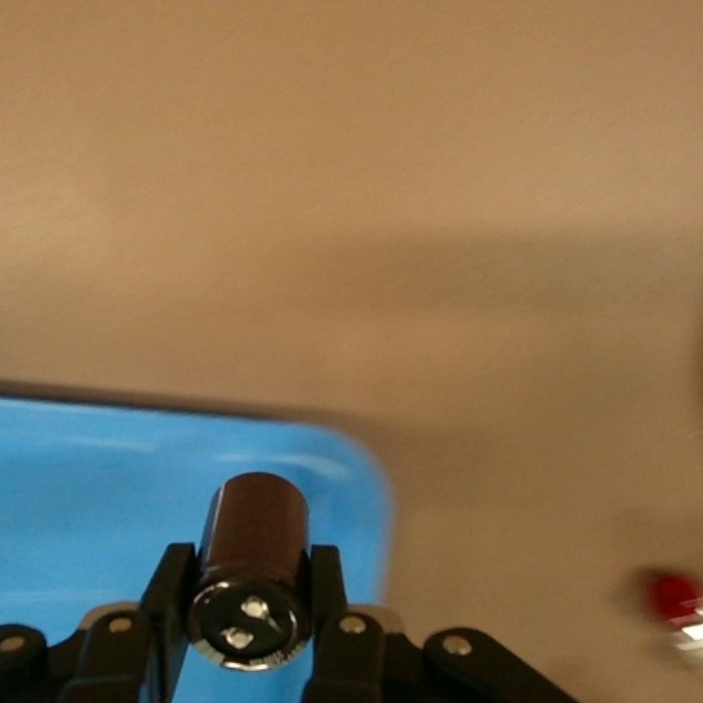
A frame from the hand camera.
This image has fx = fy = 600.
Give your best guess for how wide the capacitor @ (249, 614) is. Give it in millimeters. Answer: 25 millimeters
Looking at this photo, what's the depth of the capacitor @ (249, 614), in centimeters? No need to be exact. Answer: 13 centimeters
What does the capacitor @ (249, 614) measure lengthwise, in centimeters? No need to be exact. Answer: 5 centimeters
